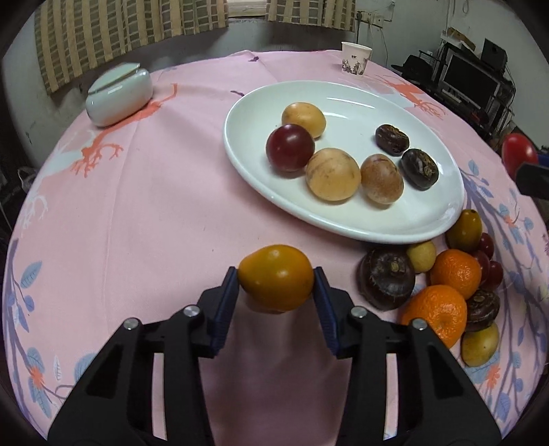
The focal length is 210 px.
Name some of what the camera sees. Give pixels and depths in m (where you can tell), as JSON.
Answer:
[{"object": "red tomato", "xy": [518, 154]}, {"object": "white plate", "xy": [347, 103], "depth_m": 0.253}, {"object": "orange-yellow fruit", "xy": [275, 278], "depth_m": 0.100}, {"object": "paper cup", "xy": [356, 58], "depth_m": 0.347}, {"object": "pale green lidded jar", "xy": [118, 93], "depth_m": 0.226}, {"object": "pink cloth", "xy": [137, 206], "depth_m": 0.158}]

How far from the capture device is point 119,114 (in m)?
0.249

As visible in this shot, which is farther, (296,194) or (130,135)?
(130,135)

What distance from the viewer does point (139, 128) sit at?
0.771 ft

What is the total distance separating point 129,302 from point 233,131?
0.533 feet

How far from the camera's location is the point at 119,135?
229 mm

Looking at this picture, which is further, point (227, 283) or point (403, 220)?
point (403, 220)

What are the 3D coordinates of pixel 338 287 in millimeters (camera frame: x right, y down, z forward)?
(42, 46, 129)

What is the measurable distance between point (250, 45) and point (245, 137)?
951mm

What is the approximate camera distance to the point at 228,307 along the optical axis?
8.9 centimetres

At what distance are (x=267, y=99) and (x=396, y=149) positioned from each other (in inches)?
6.29

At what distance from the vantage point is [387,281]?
0.366 feet

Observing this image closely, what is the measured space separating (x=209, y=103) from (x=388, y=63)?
55.33 inches

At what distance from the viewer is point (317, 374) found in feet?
0.314

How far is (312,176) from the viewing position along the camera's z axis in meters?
0.147

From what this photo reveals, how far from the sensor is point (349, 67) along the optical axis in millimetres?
374

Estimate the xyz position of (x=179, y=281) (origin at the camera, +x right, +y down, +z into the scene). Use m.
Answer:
(-0.063, 0.042, 0.125)
